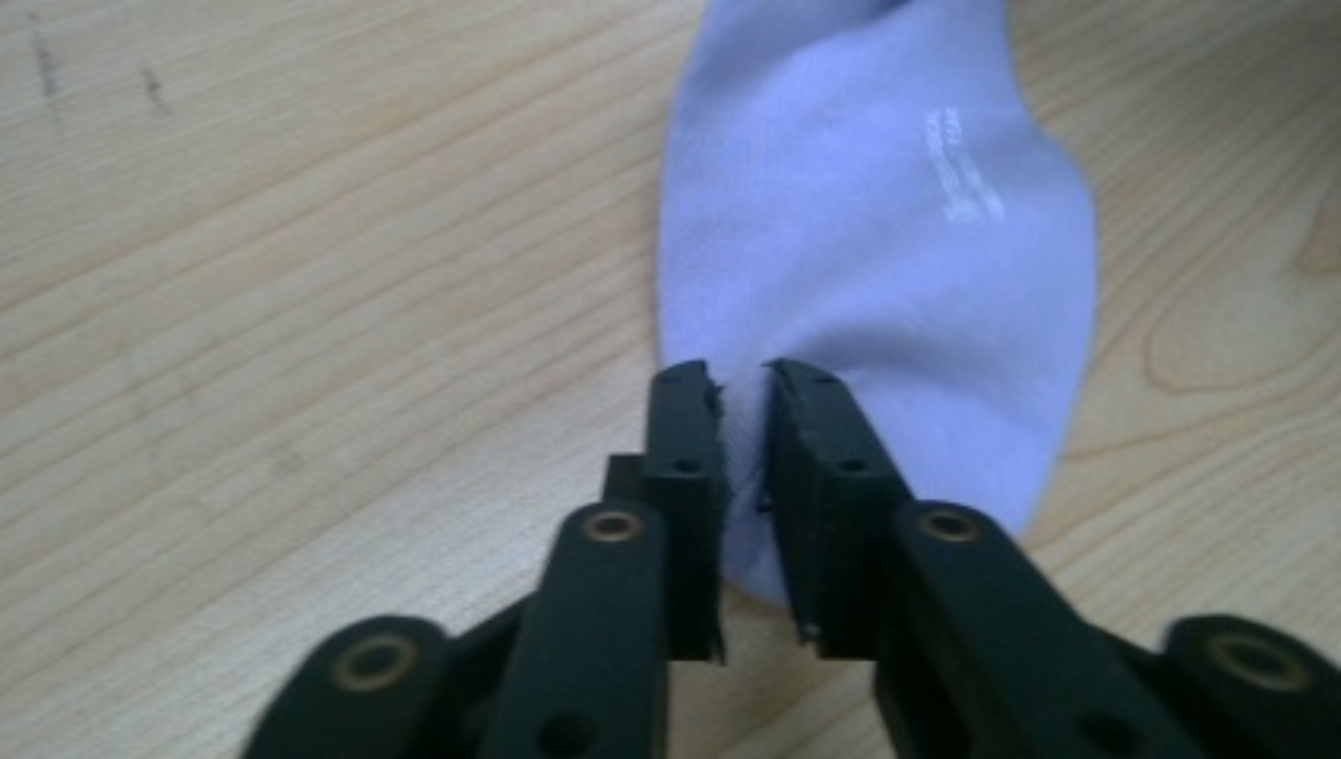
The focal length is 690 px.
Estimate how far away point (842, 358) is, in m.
0.105
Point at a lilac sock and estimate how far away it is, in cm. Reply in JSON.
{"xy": [877, 213], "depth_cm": 11.9}
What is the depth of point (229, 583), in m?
0.116
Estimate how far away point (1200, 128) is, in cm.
14.9
